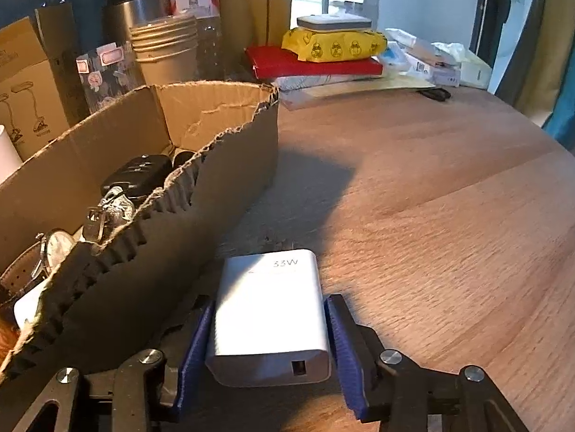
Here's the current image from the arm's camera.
gripper aperture needed for the white charger block seen at x=269, y=338? Reply in plain English.
The width across the white charger block seen at x=269, y=338 works out to 1.7 inches.
Measure the straight-line distance from the white charger block seen at x=269, y=338 to the cardboard box seen at x=102, y=306. Reply in plain English.
The direct distance between the white charger block seen at x=269, y=338 and the cardboard box seen at x=102, y=306 works out to 2.5 inches.
For this image, determine the depth of the cardboard box seen at x=102, y=306. Reply in plain English.
The estimated depth of the cardboard box seen at x=102, y=306 from the camera is 3.6 inches.
